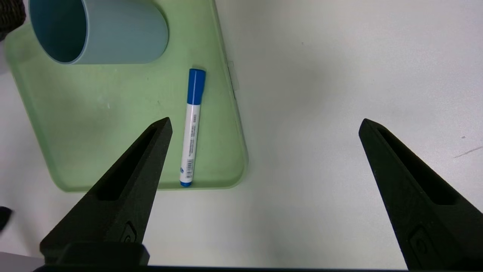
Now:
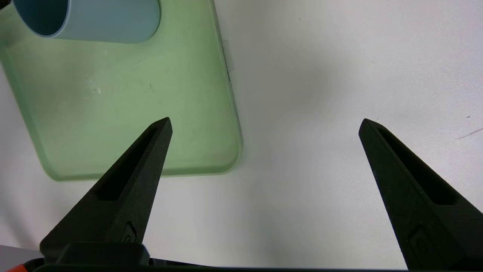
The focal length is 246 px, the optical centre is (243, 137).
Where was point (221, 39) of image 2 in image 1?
[227, 59]
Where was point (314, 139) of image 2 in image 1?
[318, 155]
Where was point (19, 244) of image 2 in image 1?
[28, 253]
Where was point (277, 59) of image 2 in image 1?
[281, 78]
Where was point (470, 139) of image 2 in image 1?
[468, 156]
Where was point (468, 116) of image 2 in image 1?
[465, 134]
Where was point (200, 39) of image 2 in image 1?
[207, 60]
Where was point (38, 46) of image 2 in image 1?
[50, 64]
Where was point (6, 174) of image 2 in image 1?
[17, 186]
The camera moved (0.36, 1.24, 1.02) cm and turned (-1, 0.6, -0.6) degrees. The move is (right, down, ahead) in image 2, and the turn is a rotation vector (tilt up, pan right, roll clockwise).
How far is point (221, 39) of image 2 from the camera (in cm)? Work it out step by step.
Same point in image 1: (227, 59)
Lens distortion: small
Without the rotation = (227, 59) rotated by (1, -0.6, 0.6) degrees = (225, 54)
Parallax in y = 54 - 39 = 15 px
Pixels from centre = 54 - 137 = -83 px
Depth = (focal length * move down - pixels from centre * move ahead) / parallax = (246 * 1.24 - (-83) * 1.02) / 15 = (305.04 - (-84.66)) / 15 = 389.7 / 15 = 26.0 cm
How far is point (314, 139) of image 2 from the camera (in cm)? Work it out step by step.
Same point in image 1: (318, 155)
Lens distortion: small
Without the rotation = (318, 155) rotated by (1, -0.6, 0.6) degrees = (315, 151)
Parallax in y = 151 - 139 = 12 px
Pixels from centre = 151 - 137 = 14 px
Depth = (focal length * move down - pixels from centre * move ahead) / parallax = (246 * 1.24 - 14 * 1.02) / 12 = (305.04 - 14.28) / 12 = 290.76 / 12 = 24.2 cm
